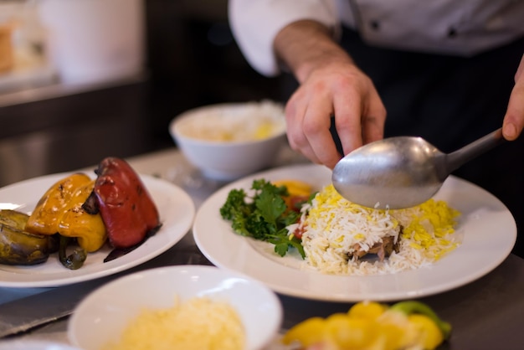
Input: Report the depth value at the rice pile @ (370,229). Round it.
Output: Approximately 82 centimeters
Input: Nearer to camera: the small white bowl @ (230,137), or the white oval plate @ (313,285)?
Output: The white oval plate
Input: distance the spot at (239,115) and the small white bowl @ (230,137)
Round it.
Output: Approximately 6 centimeters
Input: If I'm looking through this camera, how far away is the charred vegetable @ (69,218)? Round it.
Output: Approximately 83 centimeters
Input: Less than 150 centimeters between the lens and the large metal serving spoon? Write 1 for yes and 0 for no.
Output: 1
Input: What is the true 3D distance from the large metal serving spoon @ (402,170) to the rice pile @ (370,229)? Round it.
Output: Approximately 6 centimeters
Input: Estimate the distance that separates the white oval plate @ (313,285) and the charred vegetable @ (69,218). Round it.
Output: Approximately 24 centimeters
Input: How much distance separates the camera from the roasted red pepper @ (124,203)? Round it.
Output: Approximately 85 centimeters
